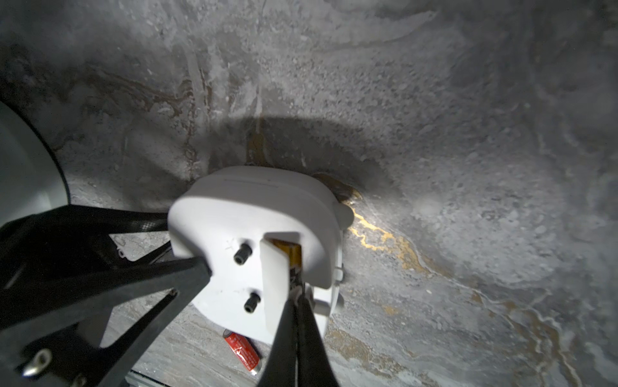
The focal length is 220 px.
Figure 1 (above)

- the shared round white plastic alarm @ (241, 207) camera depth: 9.3 cm
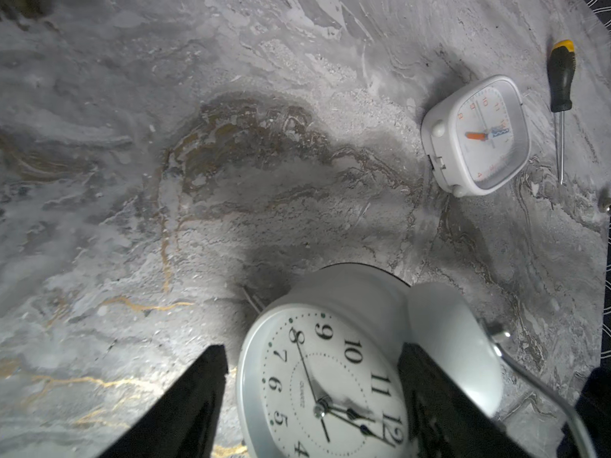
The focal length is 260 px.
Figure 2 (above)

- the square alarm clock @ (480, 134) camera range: 23.0 cm
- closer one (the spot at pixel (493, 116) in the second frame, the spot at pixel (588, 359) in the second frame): the spot at pixel (493, 116) in the second frame
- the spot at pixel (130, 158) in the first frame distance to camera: 15.6 cm
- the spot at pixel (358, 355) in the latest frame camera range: 10.0 cm
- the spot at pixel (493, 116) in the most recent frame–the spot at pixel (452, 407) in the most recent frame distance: 26.6 cm
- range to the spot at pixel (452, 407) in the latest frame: 6.4 cm
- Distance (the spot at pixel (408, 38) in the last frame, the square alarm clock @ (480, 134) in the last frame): 11.0 cm
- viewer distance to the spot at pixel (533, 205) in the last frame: 34.7 cm
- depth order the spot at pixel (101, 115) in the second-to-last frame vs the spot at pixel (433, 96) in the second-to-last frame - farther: the spot at pixel (101, 115) in the second-to-last frame
